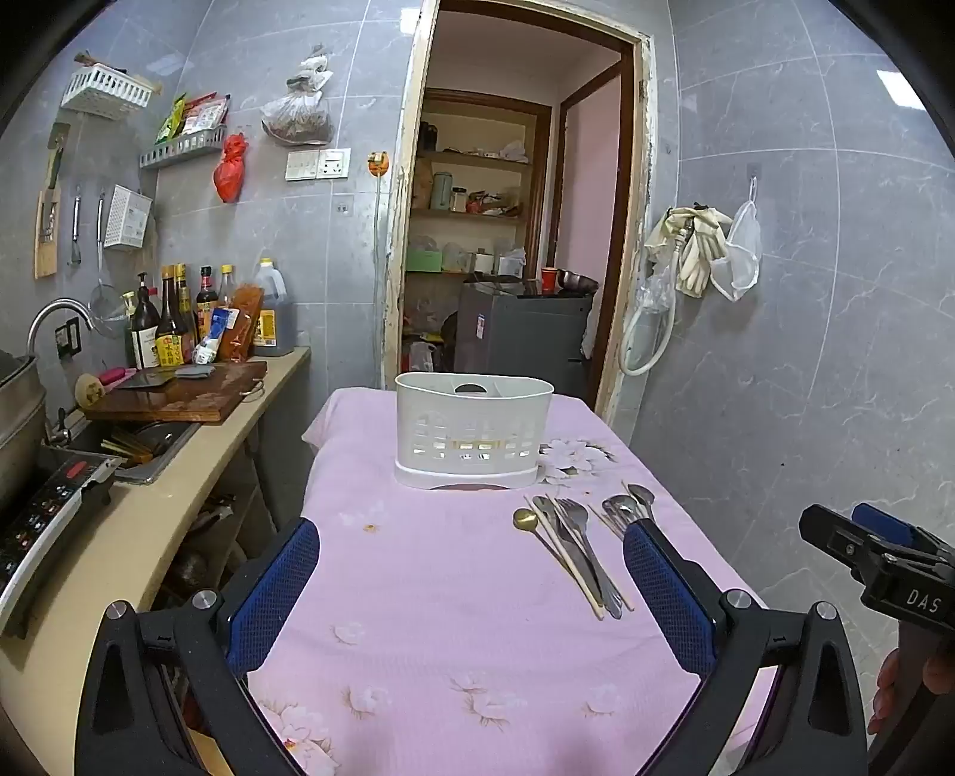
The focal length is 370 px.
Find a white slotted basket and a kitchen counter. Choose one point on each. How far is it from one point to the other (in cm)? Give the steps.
White slotted basket: at (474, 435), depth ≈ 41.9 cm
Kitchen counter: at (178, 495), depth ≈ 33.7 cm
Gap across the image ≈ 36.9 cm
Depth gap = 41.9 - 33.7 = 8.2 cm
Distance = sqrt(gap across the image^2 + depth gap^2) = sqrt(36.9^2 + 8.2^2) = 37.8 cm
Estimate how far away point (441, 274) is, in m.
2.074
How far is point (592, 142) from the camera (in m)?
1.379
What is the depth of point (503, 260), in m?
2.061
